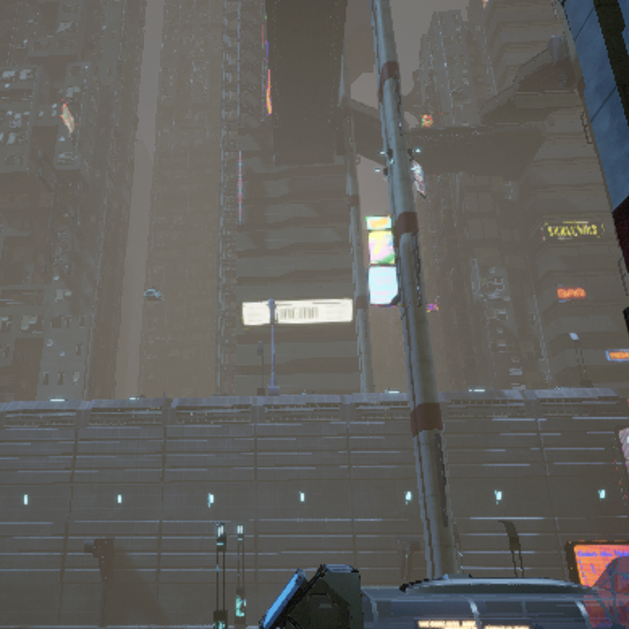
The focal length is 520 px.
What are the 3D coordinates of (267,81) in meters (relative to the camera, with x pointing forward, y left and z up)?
(56.19, 5.26, 24.23)

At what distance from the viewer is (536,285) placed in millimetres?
52300

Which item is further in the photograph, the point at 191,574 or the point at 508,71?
the point at 508,71

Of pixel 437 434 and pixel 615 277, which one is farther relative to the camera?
pixel 615 277

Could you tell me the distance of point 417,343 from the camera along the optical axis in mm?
22435

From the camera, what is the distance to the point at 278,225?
53.6 meters

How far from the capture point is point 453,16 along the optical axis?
63.7 meters

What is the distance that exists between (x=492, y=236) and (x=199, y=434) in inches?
1371

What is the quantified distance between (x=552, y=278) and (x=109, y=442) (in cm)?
4070

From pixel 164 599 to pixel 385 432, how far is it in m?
17.1

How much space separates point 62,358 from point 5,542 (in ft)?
74.4

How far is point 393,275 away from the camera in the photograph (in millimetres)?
24435

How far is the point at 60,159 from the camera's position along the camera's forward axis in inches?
2165

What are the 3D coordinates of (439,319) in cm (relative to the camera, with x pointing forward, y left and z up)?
(6238, -1415, -81)

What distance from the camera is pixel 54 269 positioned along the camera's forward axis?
53018 millimetres

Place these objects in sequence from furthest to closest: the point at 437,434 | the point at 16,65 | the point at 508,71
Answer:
the point at 16,65 → the point at 508,71 → the point at 437,434

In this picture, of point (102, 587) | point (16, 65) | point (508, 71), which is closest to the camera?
point (102, 587)

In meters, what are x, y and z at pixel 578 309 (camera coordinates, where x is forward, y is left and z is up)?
(48.53, -22.87, 0.19)

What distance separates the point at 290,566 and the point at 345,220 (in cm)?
3494

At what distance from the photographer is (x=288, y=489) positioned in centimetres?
3207

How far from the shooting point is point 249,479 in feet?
105

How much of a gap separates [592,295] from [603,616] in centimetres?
2753

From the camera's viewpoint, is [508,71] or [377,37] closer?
[377,37]
